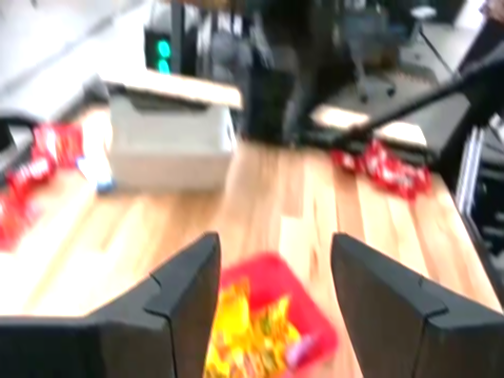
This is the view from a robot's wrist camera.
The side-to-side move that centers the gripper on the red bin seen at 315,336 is 5.9cm right.
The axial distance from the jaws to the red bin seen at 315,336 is 18.4cm.
